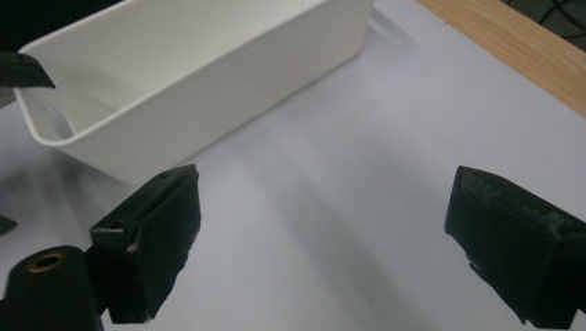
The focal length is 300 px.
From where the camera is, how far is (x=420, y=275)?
22.4cm

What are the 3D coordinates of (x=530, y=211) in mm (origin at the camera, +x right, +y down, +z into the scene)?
(52, 10, 65)

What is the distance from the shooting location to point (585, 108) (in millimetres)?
290

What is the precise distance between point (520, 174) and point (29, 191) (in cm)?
43.5

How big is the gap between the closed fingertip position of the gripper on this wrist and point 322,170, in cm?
15.2

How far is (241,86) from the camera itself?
23.2 cm

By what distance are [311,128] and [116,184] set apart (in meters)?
0.18

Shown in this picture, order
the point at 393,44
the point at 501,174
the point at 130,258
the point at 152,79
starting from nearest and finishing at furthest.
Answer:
the point at 130,258
the point at 501,174
the point at 152,79
the point at 393,44

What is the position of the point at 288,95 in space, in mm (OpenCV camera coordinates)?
(-4, -66, 284)

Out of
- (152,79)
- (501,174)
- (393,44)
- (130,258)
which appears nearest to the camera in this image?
(130,258)

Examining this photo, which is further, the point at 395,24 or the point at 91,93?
the point at 395,24

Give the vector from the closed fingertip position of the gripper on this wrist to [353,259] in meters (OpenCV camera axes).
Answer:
(0.038, 0.067, 0.119)

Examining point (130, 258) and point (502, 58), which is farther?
point (502, 58)

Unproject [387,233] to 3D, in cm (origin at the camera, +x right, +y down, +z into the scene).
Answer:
(7.6, 5.5, 23.8)

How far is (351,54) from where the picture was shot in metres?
0.30

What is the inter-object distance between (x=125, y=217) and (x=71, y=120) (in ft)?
0.72

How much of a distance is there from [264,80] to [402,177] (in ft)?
0.47

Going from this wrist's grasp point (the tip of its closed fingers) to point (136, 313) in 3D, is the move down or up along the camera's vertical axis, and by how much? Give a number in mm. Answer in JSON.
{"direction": "down", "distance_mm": 26}

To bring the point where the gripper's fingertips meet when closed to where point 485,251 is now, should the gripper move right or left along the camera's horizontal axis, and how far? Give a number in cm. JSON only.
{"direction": "right", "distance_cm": 4.1}

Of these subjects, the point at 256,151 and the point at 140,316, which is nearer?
the point at 140,316

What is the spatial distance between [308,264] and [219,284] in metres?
0.07

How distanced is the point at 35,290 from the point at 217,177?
0.707ft

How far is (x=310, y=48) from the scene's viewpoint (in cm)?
24.8

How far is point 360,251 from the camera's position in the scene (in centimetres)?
23.4

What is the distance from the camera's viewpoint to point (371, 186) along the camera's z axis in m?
0.26

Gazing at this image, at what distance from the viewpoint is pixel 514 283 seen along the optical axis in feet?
0.23

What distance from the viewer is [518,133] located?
10.55 inches
